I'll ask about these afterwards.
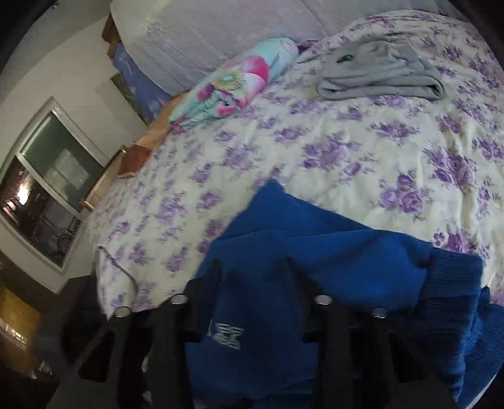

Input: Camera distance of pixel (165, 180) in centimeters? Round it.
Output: Approximately 42 centimeters.
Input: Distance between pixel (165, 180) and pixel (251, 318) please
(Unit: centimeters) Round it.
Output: Approximately 41 centimeters.
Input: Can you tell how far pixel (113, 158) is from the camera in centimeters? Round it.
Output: Approximately 134 centimeters.
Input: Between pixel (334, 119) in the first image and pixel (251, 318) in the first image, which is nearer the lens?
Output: Pixel (251, 318) in the first image.
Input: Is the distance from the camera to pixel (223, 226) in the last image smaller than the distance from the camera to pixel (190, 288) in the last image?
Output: No.
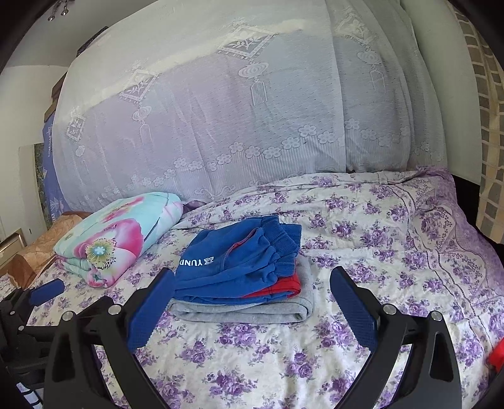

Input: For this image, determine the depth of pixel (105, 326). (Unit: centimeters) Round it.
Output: Approximately 5 centimeters.
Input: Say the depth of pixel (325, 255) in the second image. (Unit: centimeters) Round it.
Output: Approximately 42 centimeters.
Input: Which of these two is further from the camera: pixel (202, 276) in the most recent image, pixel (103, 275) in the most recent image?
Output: Pixel (103, 275) in the most recent image.
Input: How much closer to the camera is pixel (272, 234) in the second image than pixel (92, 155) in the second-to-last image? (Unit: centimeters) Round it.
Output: 89 centimeters.
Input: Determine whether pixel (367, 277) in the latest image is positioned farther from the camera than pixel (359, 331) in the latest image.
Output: Yes.
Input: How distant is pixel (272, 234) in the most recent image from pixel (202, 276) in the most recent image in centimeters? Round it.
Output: Approximately 14 centimeters.
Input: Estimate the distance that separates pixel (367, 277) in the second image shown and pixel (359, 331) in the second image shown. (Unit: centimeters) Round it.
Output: Approximately 34 centimeters.
